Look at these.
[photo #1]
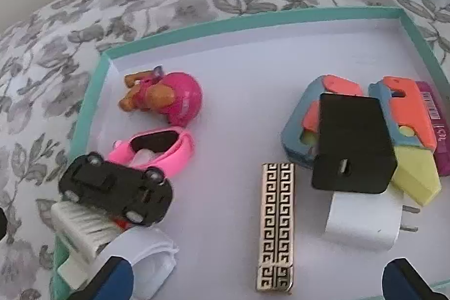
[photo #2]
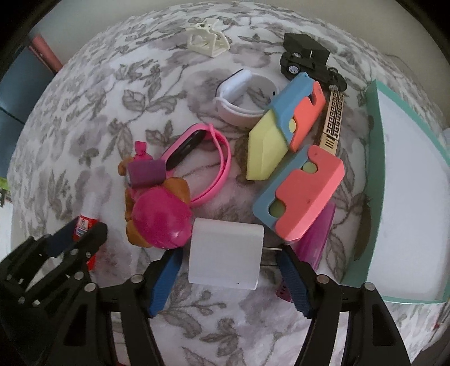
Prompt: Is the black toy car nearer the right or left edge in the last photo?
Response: right

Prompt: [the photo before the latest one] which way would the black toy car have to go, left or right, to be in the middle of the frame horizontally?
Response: right

